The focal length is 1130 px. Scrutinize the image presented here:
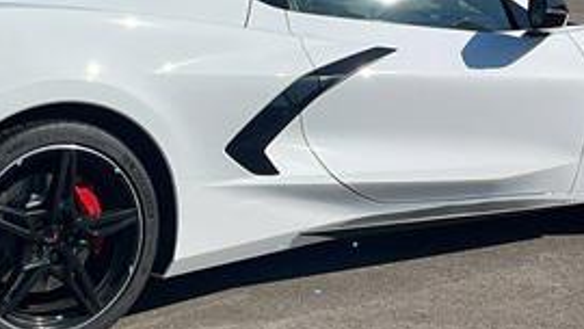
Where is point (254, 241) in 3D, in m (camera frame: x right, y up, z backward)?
(-0.13, -0.27, -3.94)

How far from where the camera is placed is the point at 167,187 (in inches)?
147

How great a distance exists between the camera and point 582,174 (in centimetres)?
484

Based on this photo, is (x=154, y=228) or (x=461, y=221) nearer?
(x=154, y=228)

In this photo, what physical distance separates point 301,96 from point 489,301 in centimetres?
101

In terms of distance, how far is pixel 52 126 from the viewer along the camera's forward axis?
3.41 m

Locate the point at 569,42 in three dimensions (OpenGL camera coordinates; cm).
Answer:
(115, 51, -483)

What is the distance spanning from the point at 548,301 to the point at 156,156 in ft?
5.02

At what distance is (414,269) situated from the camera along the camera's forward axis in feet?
14.8

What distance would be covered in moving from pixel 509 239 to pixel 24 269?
2.29 meters

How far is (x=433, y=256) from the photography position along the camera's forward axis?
4694mm

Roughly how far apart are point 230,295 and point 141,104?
95 cm

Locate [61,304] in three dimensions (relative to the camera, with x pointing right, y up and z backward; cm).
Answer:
(-75, -45, -361)

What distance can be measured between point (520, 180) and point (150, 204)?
5.57 ft

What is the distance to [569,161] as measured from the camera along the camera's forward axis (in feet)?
15.7

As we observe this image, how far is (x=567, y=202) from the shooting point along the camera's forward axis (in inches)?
191

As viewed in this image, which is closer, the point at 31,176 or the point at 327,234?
the point at 31,176

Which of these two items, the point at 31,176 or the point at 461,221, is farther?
the point at 461,221

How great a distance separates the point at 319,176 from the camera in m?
4.05

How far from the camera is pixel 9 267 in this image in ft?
11.4

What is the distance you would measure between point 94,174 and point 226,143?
0.48m
